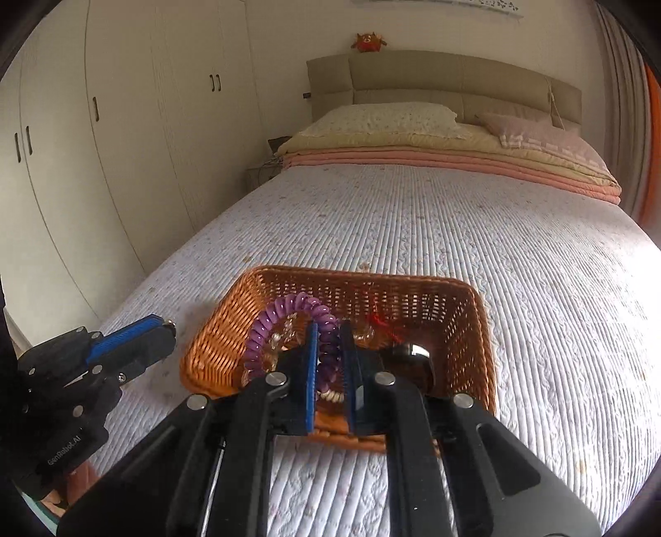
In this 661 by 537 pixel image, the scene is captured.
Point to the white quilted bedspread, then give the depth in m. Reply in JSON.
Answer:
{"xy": [454, 215], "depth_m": 0.537}

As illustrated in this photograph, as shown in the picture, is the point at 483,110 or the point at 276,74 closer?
the point at 483,110

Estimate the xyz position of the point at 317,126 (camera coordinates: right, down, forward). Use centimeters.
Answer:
(-5.8, -66.3, 105.9)

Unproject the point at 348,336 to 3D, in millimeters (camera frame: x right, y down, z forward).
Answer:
(8, 29, 108)

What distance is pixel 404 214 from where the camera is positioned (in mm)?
560

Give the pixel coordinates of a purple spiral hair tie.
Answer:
(284, 314)

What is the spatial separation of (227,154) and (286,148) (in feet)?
2.19

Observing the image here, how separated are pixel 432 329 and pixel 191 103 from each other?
1.59 m

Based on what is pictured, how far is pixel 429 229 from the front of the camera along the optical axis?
493mm

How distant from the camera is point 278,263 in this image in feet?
1.47

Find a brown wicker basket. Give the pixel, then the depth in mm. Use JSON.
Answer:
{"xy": [474, 314], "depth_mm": 223}

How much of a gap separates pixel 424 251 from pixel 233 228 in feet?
1.46

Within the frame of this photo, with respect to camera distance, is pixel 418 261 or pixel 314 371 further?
pixel 418 261

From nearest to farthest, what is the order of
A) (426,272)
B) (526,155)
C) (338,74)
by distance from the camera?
(426,272) < (526,155) < (338,74)

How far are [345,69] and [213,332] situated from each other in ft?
5.33

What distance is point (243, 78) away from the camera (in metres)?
1.41

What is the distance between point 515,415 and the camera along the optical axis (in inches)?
6.94

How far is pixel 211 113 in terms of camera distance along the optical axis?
1247 mm

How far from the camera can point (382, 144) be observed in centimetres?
93.3

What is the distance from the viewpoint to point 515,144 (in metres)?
0.73
